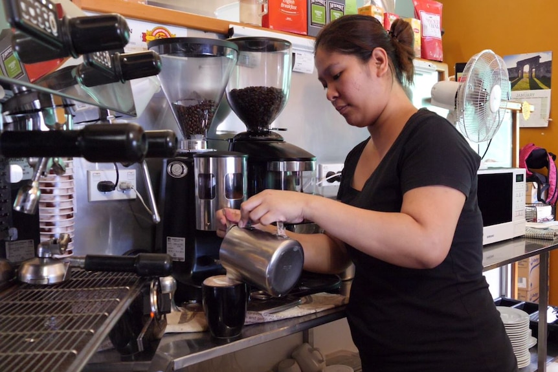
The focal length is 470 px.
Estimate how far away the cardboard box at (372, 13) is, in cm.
180.6
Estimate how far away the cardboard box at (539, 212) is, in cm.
228.1
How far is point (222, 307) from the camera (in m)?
0.887
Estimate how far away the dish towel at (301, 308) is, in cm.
99.4
